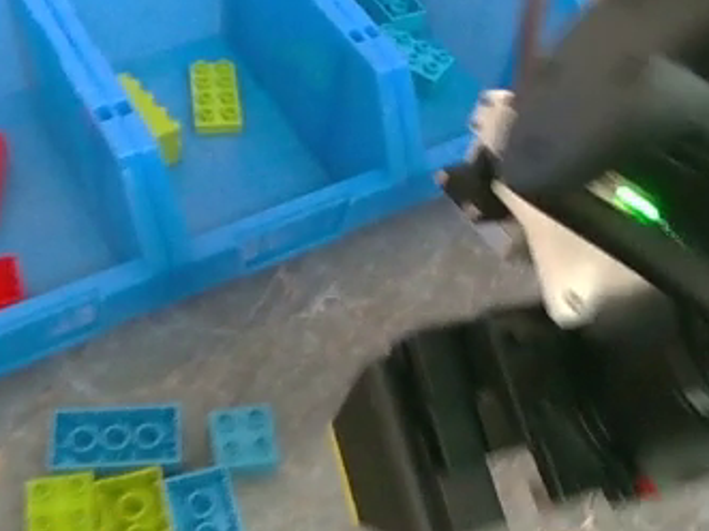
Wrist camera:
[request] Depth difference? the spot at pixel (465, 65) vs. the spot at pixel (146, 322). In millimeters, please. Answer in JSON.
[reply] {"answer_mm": 165}
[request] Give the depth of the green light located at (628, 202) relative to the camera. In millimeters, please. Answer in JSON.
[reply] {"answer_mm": 168}
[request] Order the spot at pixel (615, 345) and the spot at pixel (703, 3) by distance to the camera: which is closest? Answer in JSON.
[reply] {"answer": "spot at pixel (703, 3)"}
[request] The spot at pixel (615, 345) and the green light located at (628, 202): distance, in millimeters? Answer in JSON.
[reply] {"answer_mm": 90}
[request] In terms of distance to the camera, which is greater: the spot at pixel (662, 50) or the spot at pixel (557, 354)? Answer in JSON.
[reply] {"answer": "spot at pixel (557, 354)"}
